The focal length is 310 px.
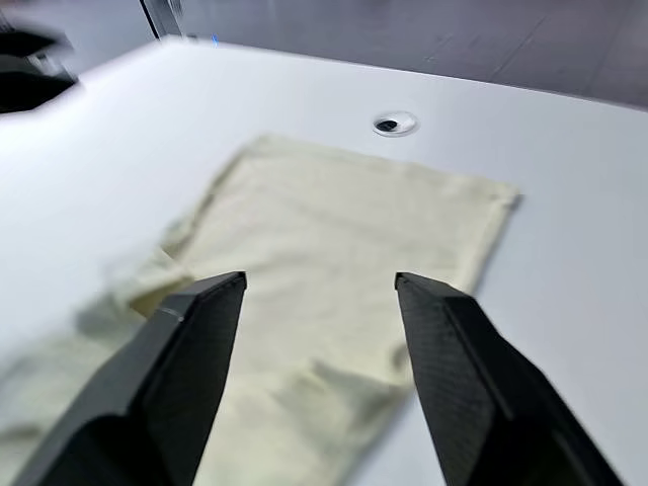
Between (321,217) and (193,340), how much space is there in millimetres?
242

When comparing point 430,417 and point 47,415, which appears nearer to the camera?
point 430,417

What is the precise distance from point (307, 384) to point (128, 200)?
0.975 ft

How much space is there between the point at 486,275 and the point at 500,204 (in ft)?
0.274

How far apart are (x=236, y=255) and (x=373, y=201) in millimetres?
141

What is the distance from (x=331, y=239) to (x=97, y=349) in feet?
0.674

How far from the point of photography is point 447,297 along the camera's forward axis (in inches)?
2.87

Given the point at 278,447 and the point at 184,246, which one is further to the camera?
the point at 184,246

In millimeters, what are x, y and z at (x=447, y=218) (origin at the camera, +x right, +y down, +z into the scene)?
(109, -39, 279)

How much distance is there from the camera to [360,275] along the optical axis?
0.253 m

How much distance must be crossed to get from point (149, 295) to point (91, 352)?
57mm

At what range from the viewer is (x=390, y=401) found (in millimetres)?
194

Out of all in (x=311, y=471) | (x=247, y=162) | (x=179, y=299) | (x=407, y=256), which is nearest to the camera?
(x=179, y=299)

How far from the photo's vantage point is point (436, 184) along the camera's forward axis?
306mm

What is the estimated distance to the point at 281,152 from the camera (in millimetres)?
371

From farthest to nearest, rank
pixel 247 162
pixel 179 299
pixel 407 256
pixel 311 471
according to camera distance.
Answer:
pixel 247 162 → pixel 407 256 → pixel 311 471 → pixel 179 299

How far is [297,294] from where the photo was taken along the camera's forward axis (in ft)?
0.818

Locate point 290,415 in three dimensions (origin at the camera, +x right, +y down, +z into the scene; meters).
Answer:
(-0.023, 0.097, 0.192)

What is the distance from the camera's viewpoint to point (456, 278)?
0.790ft

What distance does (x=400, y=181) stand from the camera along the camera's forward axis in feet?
1.034

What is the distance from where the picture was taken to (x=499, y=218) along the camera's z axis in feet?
0.894

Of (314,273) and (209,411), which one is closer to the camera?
(209,411)

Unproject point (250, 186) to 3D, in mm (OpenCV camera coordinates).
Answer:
(-84, -82, 340)
